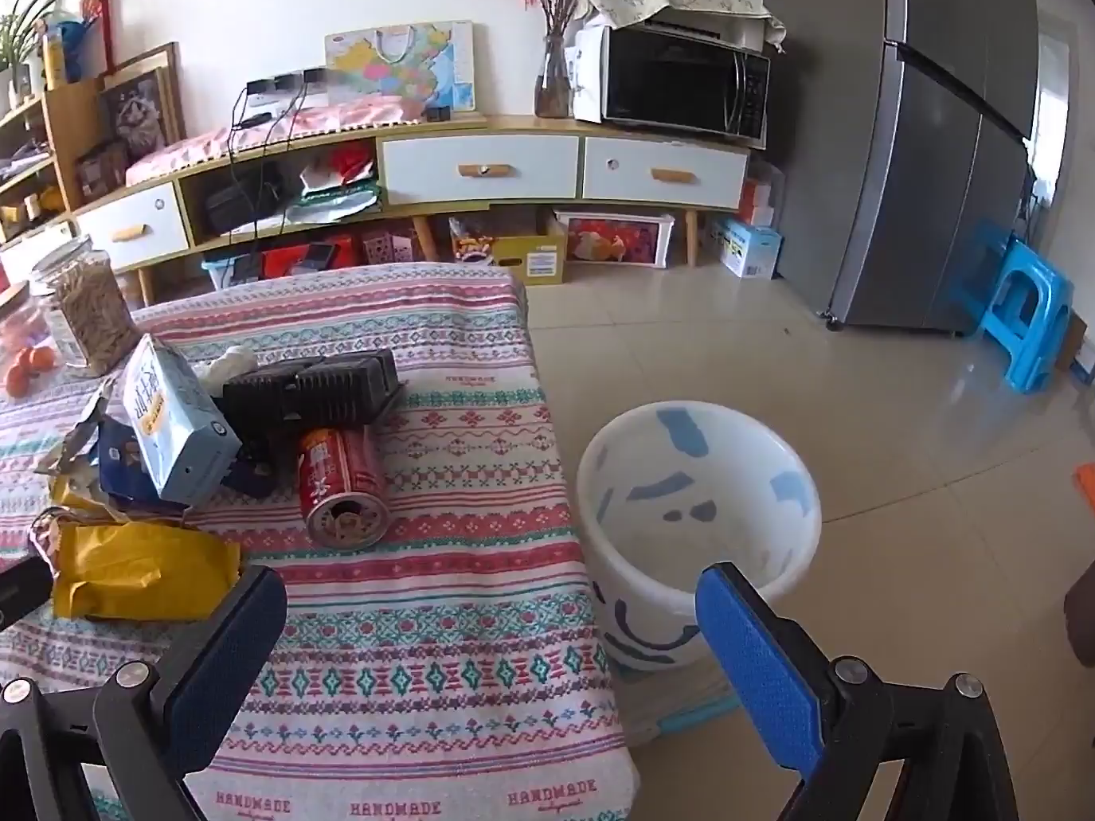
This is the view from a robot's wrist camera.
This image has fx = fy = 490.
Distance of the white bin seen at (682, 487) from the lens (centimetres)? About 43.6 cm from the camera.
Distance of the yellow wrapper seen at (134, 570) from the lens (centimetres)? About 20.5 cm from the camera.
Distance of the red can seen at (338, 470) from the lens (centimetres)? About 25.3 cm from the camera.
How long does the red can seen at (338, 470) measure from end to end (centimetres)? around 7.1 cm
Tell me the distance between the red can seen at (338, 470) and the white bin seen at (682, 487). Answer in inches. I'd say 12.6 in.
